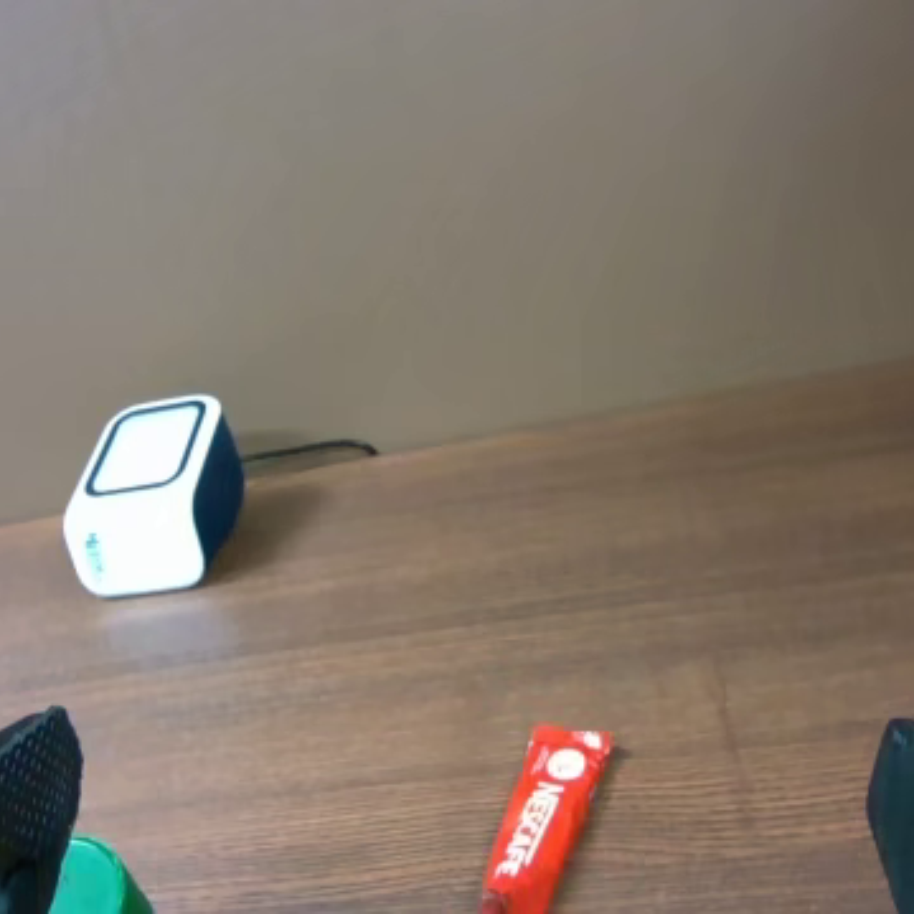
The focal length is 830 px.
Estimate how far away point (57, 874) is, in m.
0.09
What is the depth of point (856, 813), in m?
0.28
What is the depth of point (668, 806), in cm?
30.4
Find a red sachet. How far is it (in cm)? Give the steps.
Pixel: (564, 762)
Opposite edges: (506, 810), (576, 834)
Size in the image = sqrt((576 - 506)^2 + (834 - 810)^2) = 74 px
Real size: about 2.6 cm
Distance from the camera = focal length * real size / size in the image = 830 * 2.6 / 74 = 29.2 cm
